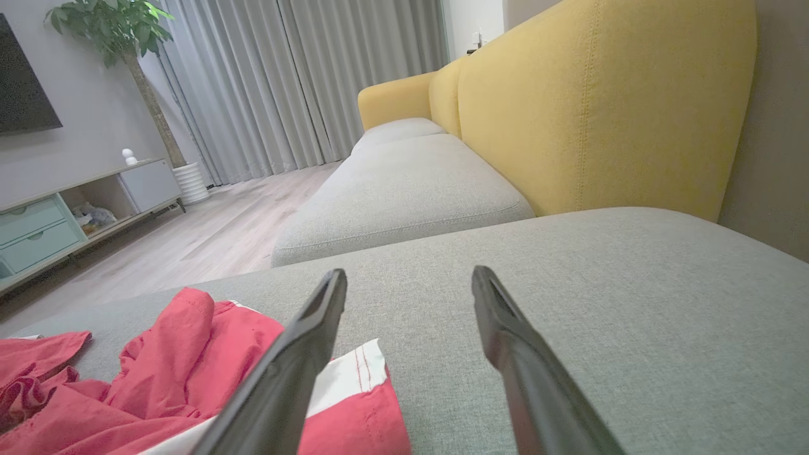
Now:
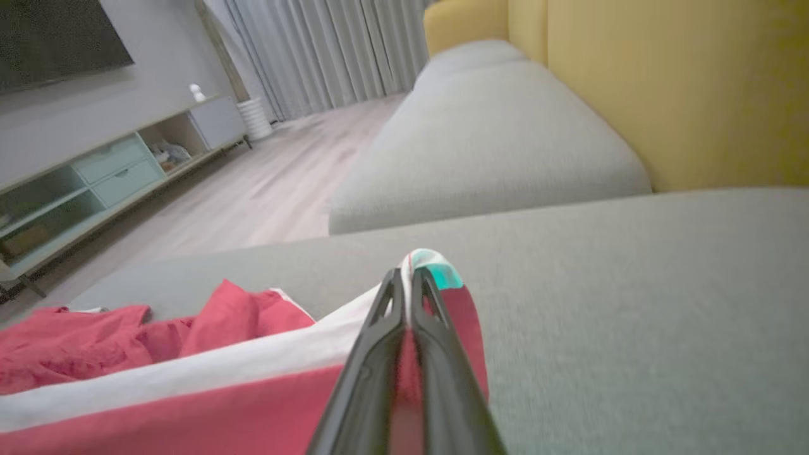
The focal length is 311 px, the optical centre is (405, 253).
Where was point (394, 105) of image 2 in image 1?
[333, 169]
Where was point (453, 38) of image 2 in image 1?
[384, 116]
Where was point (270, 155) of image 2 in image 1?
[205, 217]
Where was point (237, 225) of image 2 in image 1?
[167, 285]
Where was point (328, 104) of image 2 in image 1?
[269, 171]
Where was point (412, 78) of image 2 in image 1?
[349, 148]
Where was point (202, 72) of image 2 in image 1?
[136, 138]
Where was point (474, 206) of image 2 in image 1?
[401, 239]
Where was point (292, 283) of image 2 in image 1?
[240, 298]
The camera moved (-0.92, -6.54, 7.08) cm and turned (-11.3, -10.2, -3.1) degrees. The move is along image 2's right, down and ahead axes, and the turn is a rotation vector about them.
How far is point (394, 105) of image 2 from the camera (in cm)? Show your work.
Match in image 1: (333, 169)
Lens distortion: small
Without the rotation = (333, 169) rotated by (11.3, 10.2, 3.1) degrees = (393, 99)
Disparity in y = 99 − 105 = -6 px, too small to triangulate
Estimated depth ≈ 282.8 cm
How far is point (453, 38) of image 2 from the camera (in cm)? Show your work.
Match in image 1: (384, 116)
Lens distortion: small
Without the rotation = (384, 116) rotated by (11.3, 10.2, 3.1) degrees = (451, 34)
Disparity in y = 34 − 38 = -4 px, too small to triangulate
Estimated depth ≈ 230.6 cm
